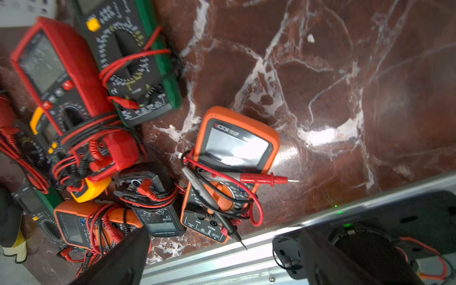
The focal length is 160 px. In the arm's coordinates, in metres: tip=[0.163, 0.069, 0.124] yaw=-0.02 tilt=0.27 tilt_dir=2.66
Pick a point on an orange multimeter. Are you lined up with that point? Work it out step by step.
Orange multimeter: at (231, 168)
Spot straight below the gripper: (242, 167)
Gap right in the image ~ -0.011 m
Gap up in the image ~ -0.003 m
Image right, in the arm's axes = (cos(yaw), sin(yaw)) = (cos(-0.02), sin(-0.02)) = (1.000, -0.020)
Image up, in the arm's axes = (-sin(yaw), cos(yaw)) = (0.020, 1.000)
Move = gap right * image right + gap up * image up = -0.011 * (1.000, -0.020) + (-0.003) * (0.020, 1.000) = (-0.011, -0.003) m
Target = tip + move = (0.163, 0.069) + (-0.011, -0.003) = (0.152, 0.066) m
Distance to move = sqrt((-0.011)**2 + (-0.003)**2) = 0.011 m
Lined up (within 0.02 m)? 0.011 < 0.02, so yes
